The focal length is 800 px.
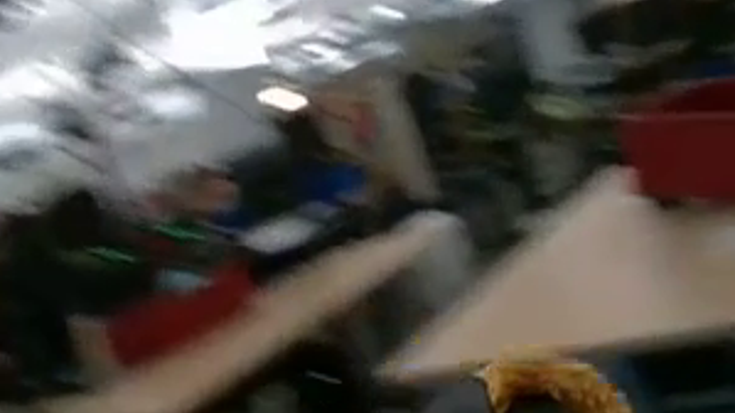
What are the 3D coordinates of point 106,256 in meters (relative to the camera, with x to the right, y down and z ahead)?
(-1.341, 0.269, 4.220)

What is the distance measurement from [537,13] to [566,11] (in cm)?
21.5

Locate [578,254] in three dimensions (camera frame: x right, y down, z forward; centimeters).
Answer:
(59.9, 13.6, 221.4)

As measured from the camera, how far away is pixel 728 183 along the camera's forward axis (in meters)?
1.99

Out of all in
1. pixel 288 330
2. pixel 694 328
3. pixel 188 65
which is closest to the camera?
pixel 694 328

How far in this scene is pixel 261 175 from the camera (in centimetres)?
499.2

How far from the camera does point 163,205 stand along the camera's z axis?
15.405ft

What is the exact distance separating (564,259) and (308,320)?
56.91 inches

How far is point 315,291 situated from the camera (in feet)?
12.88

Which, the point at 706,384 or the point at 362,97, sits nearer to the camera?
the point at 706,384

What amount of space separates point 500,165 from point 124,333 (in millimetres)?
2856

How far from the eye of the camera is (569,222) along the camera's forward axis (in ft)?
8.90

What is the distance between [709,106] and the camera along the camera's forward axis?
2344mm

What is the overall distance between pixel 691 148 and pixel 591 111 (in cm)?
345.6

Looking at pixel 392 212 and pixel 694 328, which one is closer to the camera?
pixel 694 328

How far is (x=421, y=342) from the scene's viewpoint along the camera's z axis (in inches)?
77.68

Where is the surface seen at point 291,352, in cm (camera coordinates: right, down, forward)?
(-34.9, 68.3, 369.8)

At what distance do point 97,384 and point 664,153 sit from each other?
2721 millimetres

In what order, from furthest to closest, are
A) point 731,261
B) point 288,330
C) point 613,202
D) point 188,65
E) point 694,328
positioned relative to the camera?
point 188,65 → point 288,330 → point 613,202 → point 731,261 → point 694,328

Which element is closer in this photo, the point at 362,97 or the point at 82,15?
the point at 82,15

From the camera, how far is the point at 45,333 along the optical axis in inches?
160.79

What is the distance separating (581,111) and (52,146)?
10.845 feet

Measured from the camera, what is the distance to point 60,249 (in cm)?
414.4
